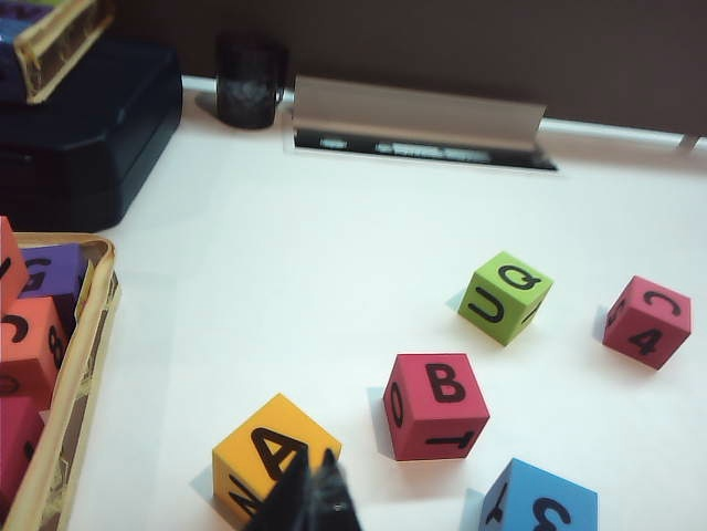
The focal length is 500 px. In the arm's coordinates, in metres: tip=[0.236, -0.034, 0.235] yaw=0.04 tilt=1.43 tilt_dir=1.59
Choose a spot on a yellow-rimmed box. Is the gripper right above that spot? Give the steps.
Yellow-rimmed box: pixel (78, 365)
Going straight down, the gripper lands: below the image
Gap right in the image ~ -0.138 m
Gap up in the image ~ 0.144 m
Image right, in the arm's axes = (cos(yaw), sin(yaw)) = (cos(0.04), sin(0.04)) = (0.999, 0.040)
Image up, in the arm's axes = (-sin(yaw), cos(yaw)) = (-0.040, 0.999)
Move = gap right * image right + gap up * image up = -0.138 * (0.999, 0.040) + 0.144 * (-0.040, 0.999) = (-0.144, 0.138) m
Goal = tip + move = (0.236, -0.034) + (-0.144, 0.138) = (0.092, 0.104) m
Distance to move = sqrt((-0.144)**2 + 0.138**2) = 0.199 m
Lined up (within 0.02 m)? 0.199 >= 0.02, so no
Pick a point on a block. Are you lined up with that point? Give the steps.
Block: pixel (270, 454)
Going straight down, the gripper lands: below the image
Gap right in the image ~ -0.021 m
Gap up in the image ~ 0.100 m
Image right, in the arm's axes = (cos(yaw), sin(yaw)) = (cos(0.04), sin(0.04)) = (0.999, 0.040)
Image up, in the arm's axes = (-sin(yaw), cos(yaw)) = (-0.040, 0.999)
Move = gap right * image right + gap up * image up = -0.021 * (0.999, 0.040) + 0.100 * (-0.040, 0.999) = (-0.025, 0.099) m
Goal = tip + move = (0.236, -0.034) + (-0.025, 0.099) = (0.211, 0.065) m
Distance to move = sqrt((-0.025)**2 + 0.099**2) = 0.102 m
Lined up (within 0.02 m)? 0.102 >= 0.02, so no
